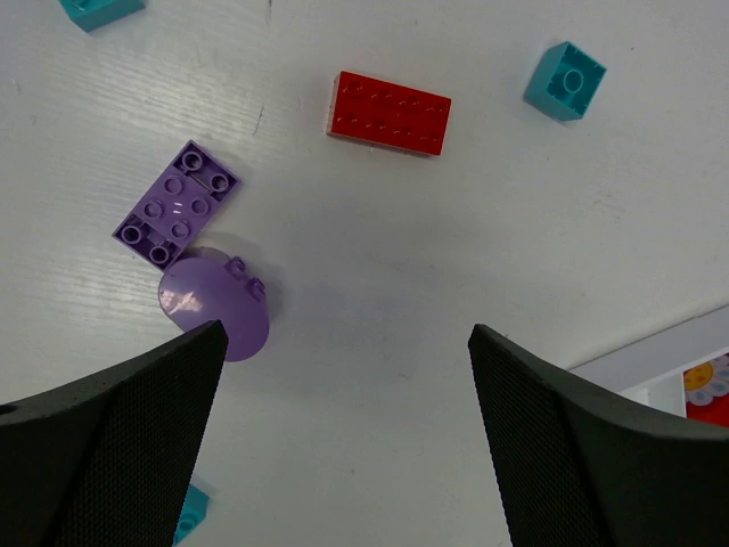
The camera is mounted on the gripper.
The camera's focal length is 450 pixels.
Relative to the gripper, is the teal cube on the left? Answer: nope
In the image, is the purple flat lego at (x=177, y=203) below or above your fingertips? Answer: above
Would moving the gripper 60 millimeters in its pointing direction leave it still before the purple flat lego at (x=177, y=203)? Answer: yep
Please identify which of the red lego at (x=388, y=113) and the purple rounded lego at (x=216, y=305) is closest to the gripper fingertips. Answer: purple rounded lego
